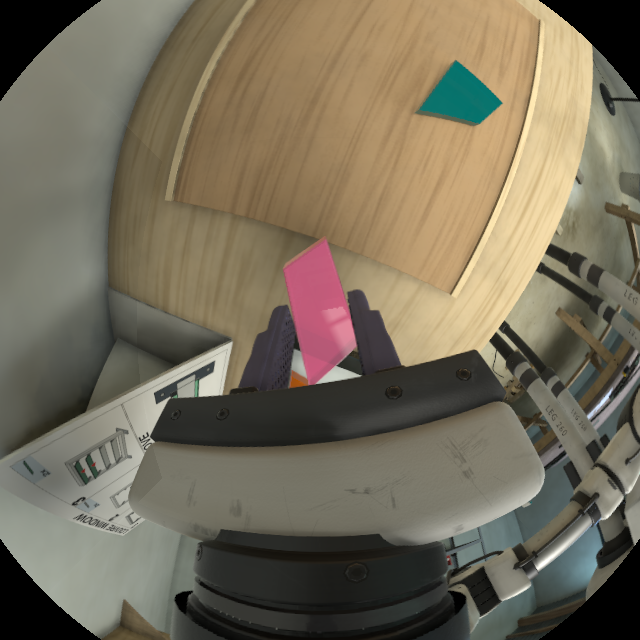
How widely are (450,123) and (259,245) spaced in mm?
206

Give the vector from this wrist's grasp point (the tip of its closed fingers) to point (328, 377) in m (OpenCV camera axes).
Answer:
(0.010, 0.074, 0.118)

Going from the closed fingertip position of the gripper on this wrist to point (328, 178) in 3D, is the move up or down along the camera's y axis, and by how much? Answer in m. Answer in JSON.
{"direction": "up", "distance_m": 0.105}

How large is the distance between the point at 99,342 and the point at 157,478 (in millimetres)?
317

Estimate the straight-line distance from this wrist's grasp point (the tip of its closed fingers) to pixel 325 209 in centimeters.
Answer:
8.6

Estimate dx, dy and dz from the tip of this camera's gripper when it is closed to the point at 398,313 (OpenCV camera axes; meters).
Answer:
(0.082, -0.001, 0.081)

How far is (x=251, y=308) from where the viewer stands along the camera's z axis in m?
0.232

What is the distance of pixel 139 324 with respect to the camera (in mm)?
240

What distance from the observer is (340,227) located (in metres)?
0.182

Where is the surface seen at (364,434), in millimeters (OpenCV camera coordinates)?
(10, 27, 50)

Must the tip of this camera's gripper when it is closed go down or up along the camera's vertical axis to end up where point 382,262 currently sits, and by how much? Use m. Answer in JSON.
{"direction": "up", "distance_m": 0.045}

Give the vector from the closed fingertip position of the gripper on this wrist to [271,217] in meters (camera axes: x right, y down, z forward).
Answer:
(-0.040, -0.078, 0.024)

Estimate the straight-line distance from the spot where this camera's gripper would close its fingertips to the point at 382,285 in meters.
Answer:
0.093

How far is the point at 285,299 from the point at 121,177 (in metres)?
0.231

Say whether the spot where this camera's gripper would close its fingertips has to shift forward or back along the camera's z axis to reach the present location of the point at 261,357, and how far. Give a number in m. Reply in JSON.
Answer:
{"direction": "back", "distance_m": 0.047}

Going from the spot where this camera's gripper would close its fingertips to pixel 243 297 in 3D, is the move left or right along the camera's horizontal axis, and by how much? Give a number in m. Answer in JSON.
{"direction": "left", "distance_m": 0.077}

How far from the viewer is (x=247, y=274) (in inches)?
8.37

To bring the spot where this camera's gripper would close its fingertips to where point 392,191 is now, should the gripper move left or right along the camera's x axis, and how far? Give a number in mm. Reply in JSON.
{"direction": "right", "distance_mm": 59}

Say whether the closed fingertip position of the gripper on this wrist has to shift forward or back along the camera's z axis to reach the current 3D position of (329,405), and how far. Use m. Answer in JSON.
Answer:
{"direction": "back", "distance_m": 0.094}

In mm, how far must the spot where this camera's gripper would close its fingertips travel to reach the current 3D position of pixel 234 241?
111
